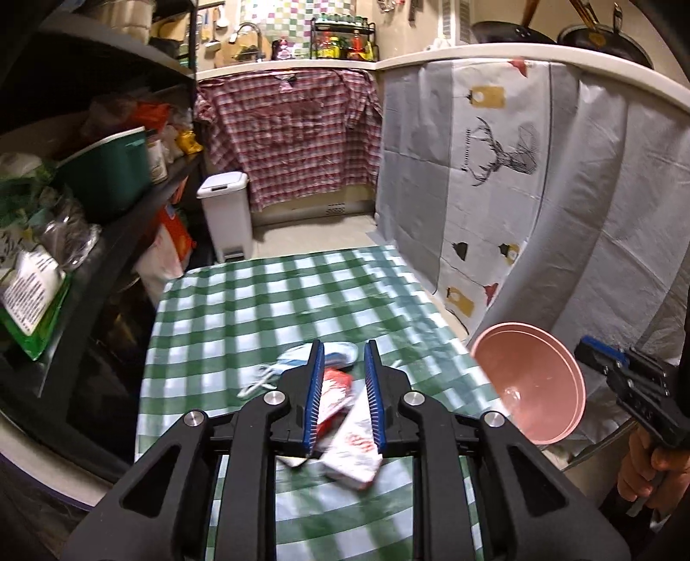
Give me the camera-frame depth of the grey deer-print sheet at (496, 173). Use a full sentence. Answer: Seen from the camera, the grey deer-print sheet at (496, 173) lies at a depth of 534 millimetres.
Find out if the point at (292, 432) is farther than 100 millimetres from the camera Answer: No.
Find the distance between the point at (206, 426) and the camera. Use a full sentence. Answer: The point at (206, 426) has a depth from the camera of 61 millimetres.
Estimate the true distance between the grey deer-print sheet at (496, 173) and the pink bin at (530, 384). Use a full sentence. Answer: The real-world distance between the grey deer-print sheet at (496, 173) and the pink bin at (530, 384) is approximately 497 millimetres.
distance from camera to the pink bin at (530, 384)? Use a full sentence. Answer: The picture puts the pink bin at (530, 384) at a depth of 439 millimetres.
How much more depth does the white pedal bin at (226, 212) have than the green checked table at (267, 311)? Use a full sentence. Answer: The white pedal bin at (226, 212) sits deeper in the scene than the green checked table at (267, 311), by 517 millimetres.
